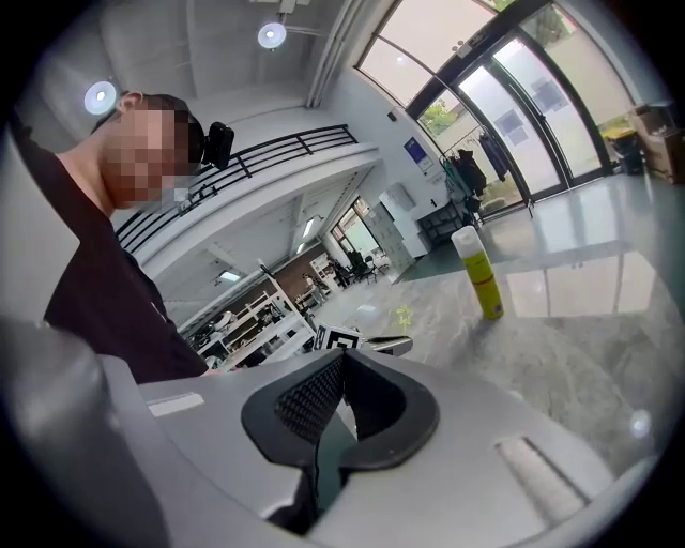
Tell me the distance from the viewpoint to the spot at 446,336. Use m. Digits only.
0.38

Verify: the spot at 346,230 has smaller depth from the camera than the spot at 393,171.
no

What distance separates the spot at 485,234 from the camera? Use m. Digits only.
2.16

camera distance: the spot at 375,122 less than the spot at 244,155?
no

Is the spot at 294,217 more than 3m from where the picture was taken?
yes

